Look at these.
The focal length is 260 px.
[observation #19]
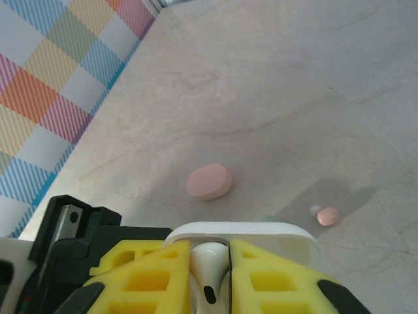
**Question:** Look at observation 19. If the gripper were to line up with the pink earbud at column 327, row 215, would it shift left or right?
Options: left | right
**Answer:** right

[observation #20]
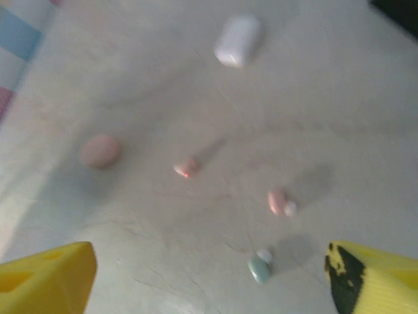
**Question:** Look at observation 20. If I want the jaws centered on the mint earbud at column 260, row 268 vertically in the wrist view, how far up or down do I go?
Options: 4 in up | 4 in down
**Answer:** 4 in down

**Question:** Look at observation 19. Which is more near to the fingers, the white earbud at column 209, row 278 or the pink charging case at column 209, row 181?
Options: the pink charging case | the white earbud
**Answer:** the white earbud

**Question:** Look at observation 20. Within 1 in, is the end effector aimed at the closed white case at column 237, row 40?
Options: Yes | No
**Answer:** No

